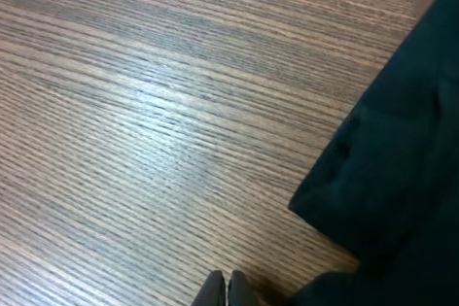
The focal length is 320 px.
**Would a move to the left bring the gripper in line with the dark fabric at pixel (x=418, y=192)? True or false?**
false

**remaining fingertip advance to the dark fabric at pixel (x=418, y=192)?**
Around 0.7 inches forward.

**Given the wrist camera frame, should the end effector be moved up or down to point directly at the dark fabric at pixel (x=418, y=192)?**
Should be up.

